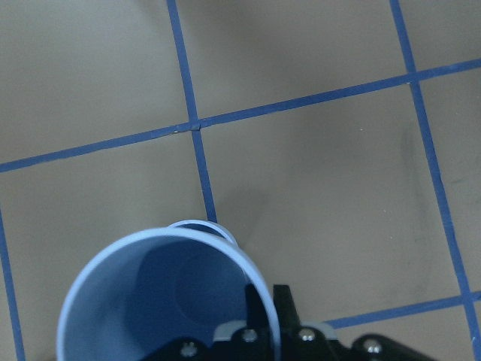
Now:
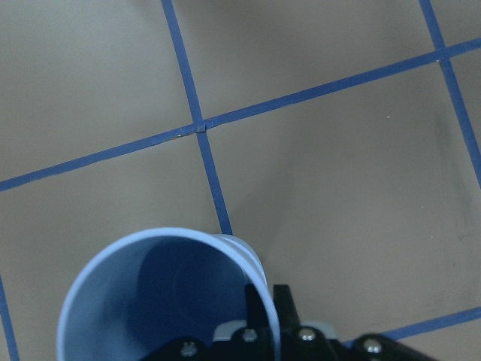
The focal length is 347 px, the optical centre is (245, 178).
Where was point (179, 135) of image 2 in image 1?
[175, 132]
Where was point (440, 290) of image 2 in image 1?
[394, 284]
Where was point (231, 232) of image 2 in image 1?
[215, 220]
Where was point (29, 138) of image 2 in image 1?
[39, 124]
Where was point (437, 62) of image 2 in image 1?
[408, 84]
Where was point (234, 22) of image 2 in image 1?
[232, 34]
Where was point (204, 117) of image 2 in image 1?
[199, 117]
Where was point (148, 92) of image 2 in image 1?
[150, 90]
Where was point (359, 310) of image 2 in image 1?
[323, 297]
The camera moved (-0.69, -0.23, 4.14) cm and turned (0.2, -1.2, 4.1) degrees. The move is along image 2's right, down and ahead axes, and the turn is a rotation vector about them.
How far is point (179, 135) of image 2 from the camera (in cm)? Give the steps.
In image 1: (175, 132)
Lens distortion: small
Corrected for the turn = (175, 132) rotated by (-0.2, 1.2, -4.1) degrees = (180, 138)
Disparity in y = 138 - 135 = 3 px, too small to triangulate
Depth by eye ≈ 34.3 cm
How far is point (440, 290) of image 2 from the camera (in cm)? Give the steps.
In image 1: (394, 284)
Lens distortion: small
Corrected for the turn = (394, 284) rotated by (-0.2, 1.2, -4.1) degrees = (410, 275)
Disparity in x = 410 - 440 = -30 px
Pixels from centre = 410 - 245 = 165 px
Depth = (focal length × move right - pixels from centre × move ahead) / disparity = (347 × (-0.69) - 165 × 4.14) / (-30) = (-239.43 - 683.1) / (-30) = -922.53 / (-30) = 30.8 cm
